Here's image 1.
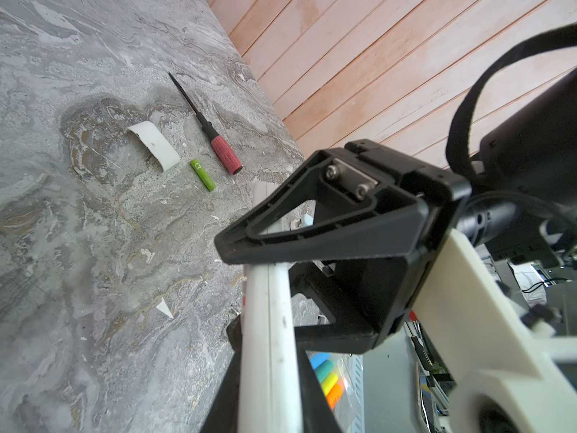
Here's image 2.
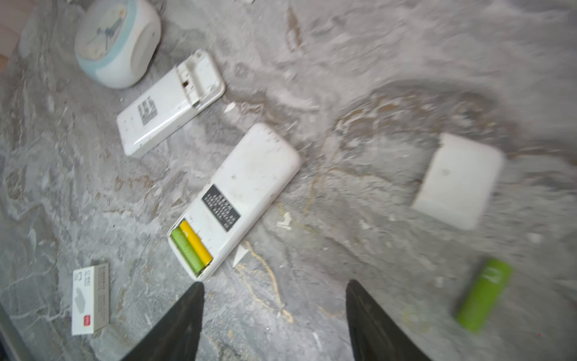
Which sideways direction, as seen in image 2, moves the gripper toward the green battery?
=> right
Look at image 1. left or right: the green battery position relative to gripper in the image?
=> left
